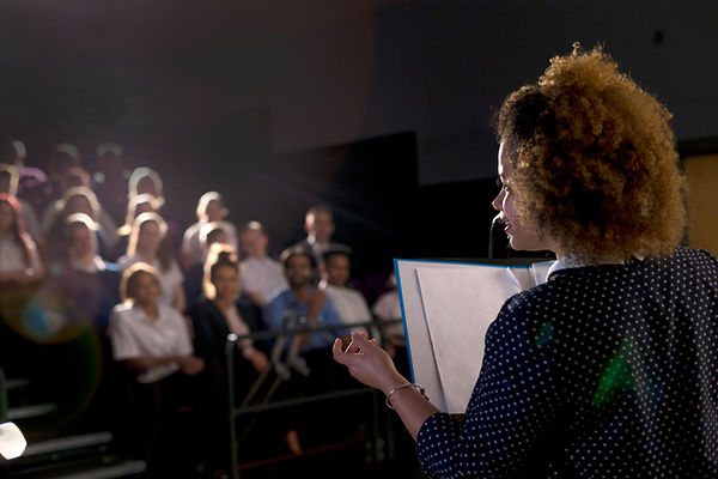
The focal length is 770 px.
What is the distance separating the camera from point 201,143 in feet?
26.6

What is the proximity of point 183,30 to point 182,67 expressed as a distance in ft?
1.63

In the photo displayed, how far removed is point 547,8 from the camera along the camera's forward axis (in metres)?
3.59

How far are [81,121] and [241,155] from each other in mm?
1598

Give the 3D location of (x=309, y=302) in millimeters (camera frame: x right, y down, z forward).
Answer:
(-287, 363, 4469)

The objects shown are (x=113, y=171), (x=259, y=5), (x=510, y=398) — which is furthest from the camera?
(x=259, y=5)

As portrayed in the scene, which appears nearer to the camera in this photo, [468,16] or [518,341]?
[518,341]

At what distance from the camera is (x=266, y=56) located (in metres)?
7.56

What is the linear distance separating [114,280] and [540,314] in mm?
3526

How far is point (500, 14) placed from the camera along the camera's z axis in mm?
4293

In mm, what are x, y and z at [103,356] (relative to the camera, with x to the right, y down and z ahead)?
(-1277, 583, 3865)

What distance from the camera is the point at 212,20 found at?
738 centimetres

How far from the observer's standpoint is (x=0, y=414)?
9.39ft

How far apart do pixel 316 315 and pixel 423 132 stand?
7.24 ft

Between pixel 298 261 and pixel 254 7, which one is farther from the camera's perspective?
pixel 254 7

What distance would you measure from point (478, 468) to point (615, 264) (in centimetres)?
33

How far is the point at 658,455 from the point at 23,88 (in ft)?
24.8

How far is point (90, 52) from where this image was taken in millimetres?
7707

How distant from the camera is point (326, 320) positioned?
14.7 feet

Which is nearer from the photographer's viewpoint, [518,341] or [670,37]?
[518,341]

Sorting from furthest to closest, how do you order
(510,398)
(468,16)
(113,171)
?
(113,171) → (468,16) → (510,398)

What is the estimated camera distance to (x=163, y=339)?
386cm

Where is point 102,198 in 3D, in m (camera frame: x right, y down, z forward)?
(-1.89, -0.30, 5.70)
